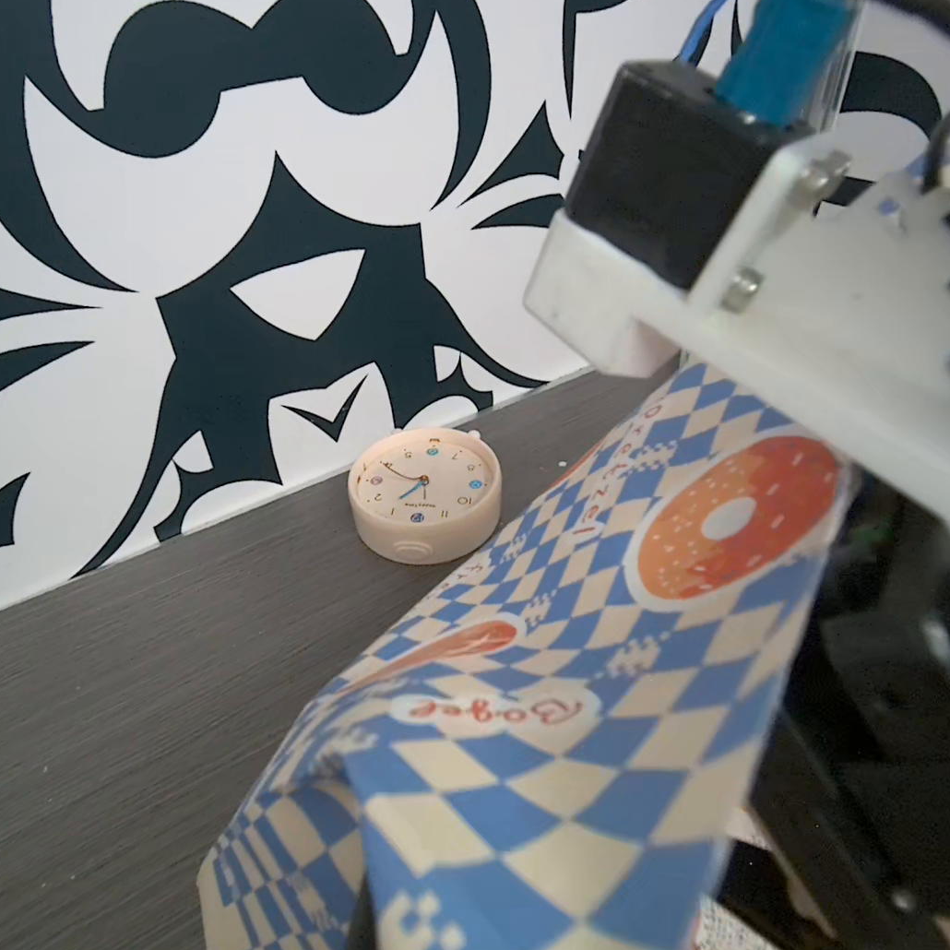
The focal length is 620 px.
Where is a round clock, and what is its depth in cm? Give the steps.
Pixel: (425, 481)
Edges: (350, 495), (500, 495)
Span in pixels = 500 - 350 = 150 px
Physical span ≈ 12.0 cm
Distance = focal length · physical span / span in pixels = 620 · 12.0 / 150 = 49.6 cm
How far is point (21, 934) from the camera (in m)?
0.31
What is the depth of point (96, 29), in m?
0.38
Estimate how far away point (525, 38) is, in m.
0.51
